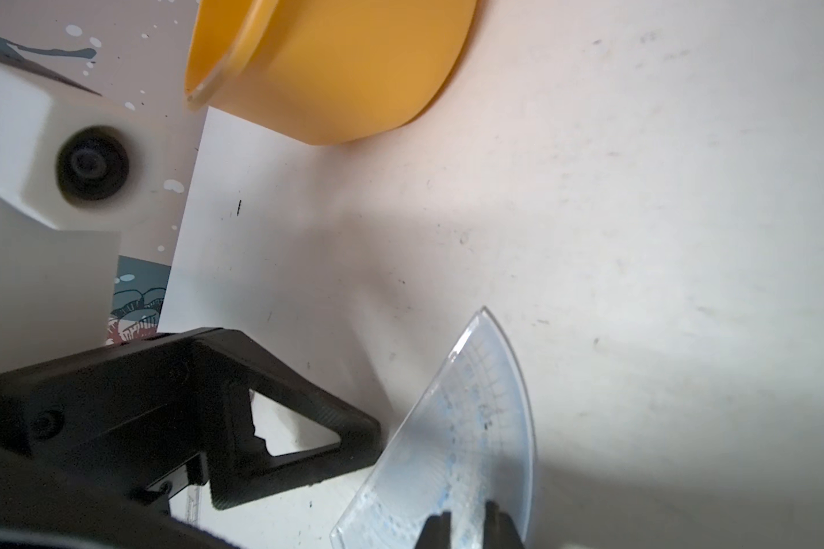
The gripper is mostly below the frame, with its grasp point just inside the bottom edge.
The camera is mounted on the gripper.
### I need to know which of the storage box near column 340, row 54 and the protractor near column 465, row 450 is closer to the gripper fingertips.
protractor

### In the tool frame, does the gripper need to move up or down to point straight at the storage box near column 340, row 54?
up

